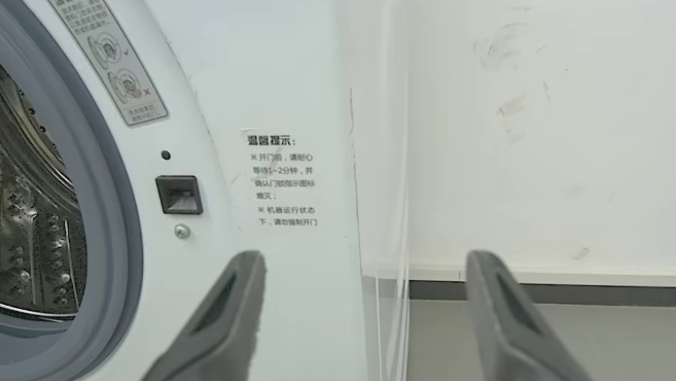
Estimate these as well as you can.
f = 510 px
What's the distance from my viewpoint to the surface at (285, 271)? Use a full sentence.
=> The camera depth at the surface at (285, 271) is 27.1 cm.
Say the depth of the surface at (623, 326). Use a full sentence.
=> The camera depth at the surface at (623, 326) is 85.6 cm.
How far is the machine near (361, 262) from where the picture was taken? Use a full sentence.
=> The depth of the machine near (361, 262) is 26.7 cm.
